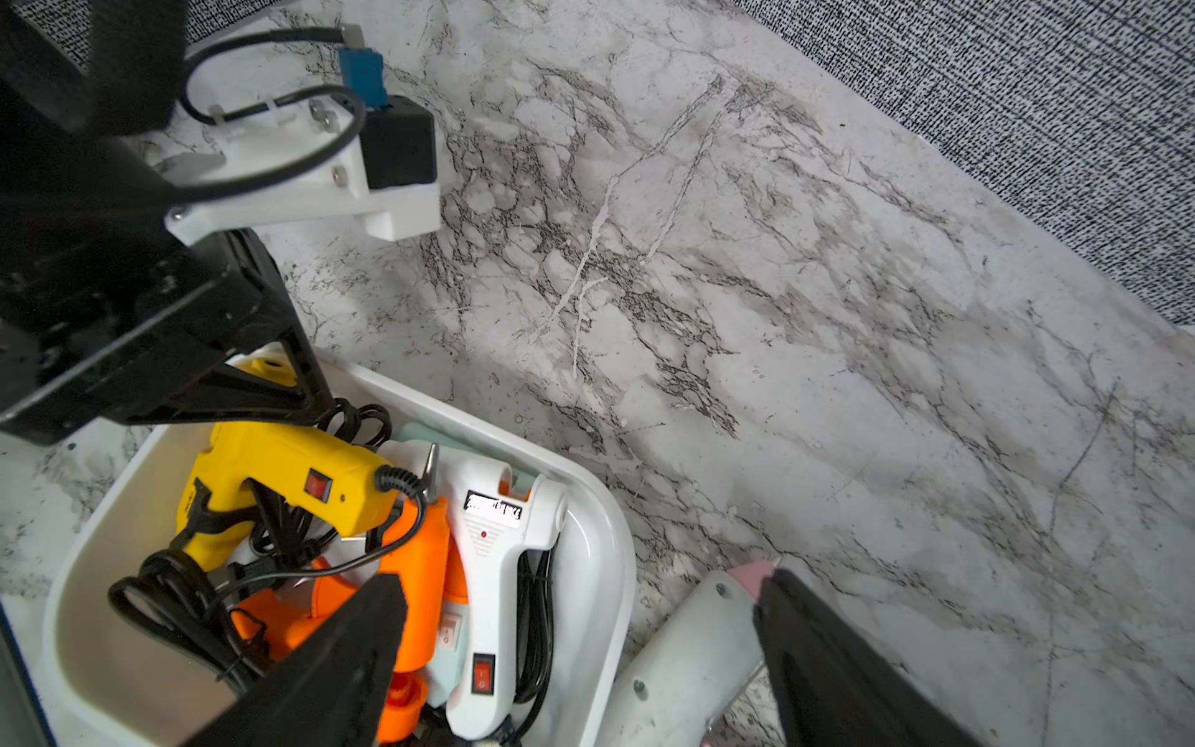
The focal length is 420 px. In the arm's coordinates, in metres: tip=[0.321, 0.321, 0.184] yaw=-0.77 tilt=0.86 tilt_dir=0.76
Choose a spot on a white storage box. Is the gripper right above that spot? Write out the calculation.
White storage box: at (134, 688)
Going straight down, the gripper lands at: (571, 572)
Error right in the picture ≈ -0.194 m
Error up in the picture ≈ -0.045 m
Picture right, in the arm's axes = (cos(yaw), sin(yaw)) = (cos(-0.77), sin(-0.77)) = (0.718, -0.696)
Picture up, in the arm's axes = (-sin(yaw), cos(yaw)) = (0.696, 0.718)
Move = error right × picture right + error up × picture up = -0.194 × (0.718, -0.696) + (-0.045) × (0.696, 0.718) = (-0.171, 0.103) m
Target = tip + move = (0.321, 0.321) + (-0.171, 0.103) = (0.150, 0.424) m
Length of the move = √((-0.171)² + 0.103²) = 0.200 m
Lined up (within 0.02 m)? 0.200 ≥ 0.02, so no
